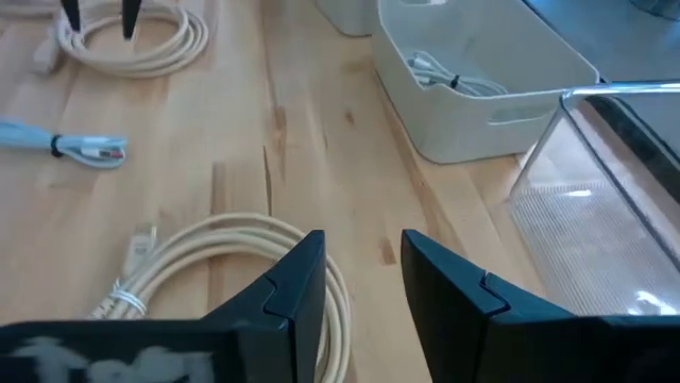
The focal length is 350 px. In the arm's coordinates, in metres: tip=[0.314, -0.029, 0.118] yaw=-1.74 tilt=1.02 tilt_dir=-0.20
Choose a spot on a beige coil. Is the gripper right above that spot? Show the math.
Beige coil: pixel (214, 250)
Spot straight below the gripper: (347, 344)
Gap right in the image ~ -0.088 m
Gap up in the image ~ 0.055 m
Image right, in the arm's axes = (cos(yaw), sin(yaw)) = (cos(-1.74), sin(-1.74)) = (-0.168, -0.986)
Image up, in the arm's axes = (-sin(yaw), cos(yaw)) = (0.986, -0.168)
Move = gap right * image right + gap up * image up = -0.088 * (-0.168, -0.986) + 0.055 * (0.986, -0.168) = (0.069, 0.078) m
Goal = tip + move = (0.314, -0.029) + (0.069, 0.078) = (0.383, 0.049) m
Distance to move = sqrt(0.069**2 + 0.078**2) = 0.104 m
Lined up (within 0.02 m)? 0.104 >= 0.02, so no
